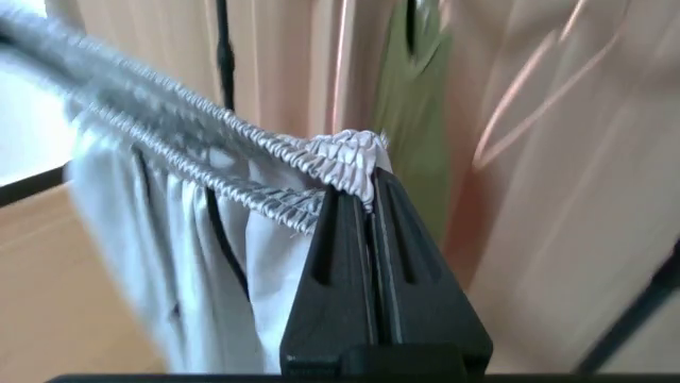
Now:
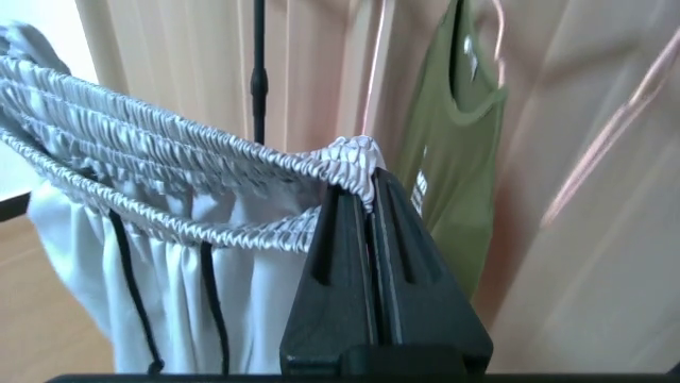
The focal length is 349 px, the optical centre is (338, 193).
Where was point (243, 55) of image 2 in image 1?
[211, 30]
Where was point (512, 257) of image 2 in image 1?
[484, 224]
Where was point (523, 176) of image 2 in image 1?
[490, 141]
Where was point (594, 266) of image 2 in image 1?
[561, 228]
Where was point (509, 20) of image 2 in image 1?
out of view
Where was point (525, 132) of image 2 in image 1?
[490, 96]
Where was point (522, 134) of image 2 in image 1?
[487, 98]
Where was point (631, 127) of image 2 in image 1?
[590, 86]
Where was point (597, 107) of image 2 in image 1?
[558, 68]
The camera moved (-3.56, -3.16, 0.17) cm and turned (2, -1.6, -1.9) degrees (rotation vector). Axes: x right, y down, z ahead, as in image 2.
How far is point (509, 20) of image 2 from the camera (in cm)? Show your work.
Match in image 1: out of view, so can't triangulate
Estimated depth ~ 51.1 cm
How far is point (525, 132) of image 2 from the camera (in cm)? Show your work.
Match in image 1: (490, 96)
Lens distortion: small
Corrected for the turn = (490, 96) rotated by (-2, 1.6, 1.9) degrees = (503, 113)
Shift in x = 503 - 525 = -22 px
Pixels from centre = 503 - 338 = 165 px
Depth = (focal length * move right - pixels from centre * move ahead) / shift = (349 * (-3.56) - 165 * 0.17) / (-22) = (-1242.44 - 28.05) / (-22) = -1270.49 / (-22) = 57.7 cm
